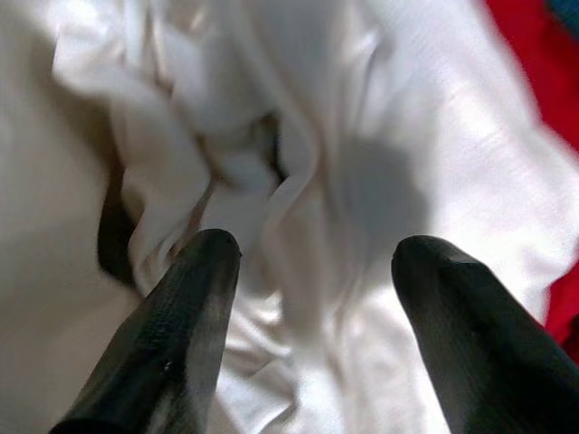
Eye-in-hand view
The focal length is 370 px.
**How far does the camera sit from pixel (423, 226)? Give it in cm. Answer in JSON.**
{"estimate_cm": 11.8}

**What's the z-distance of pixel (222, 168) from the camera? Give it in cm. Answer in JSON.**
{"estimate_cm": 13.4}

**Depth of pixel (279, 53) from the viewer? Give it in cm. Answer in JSON.**
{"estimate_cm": 11.2}

**What's the depth to pixel (144, 48)? Give it in cm. Answer in JSON.**
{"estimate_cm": 12.4}

**distance camera pixel (221, 125)
Give it in cm. Answer in JSON.**
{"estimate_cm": 12.8}

**How far into the scene is pixel (266, 283), counting from the camera? Give it in cm. Answer in JSON.**
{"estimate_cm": 12.3}

**Are the camera and pixel (99, 73) separated by more than 9.6 cm? Answer in JSON.**
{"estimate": true}

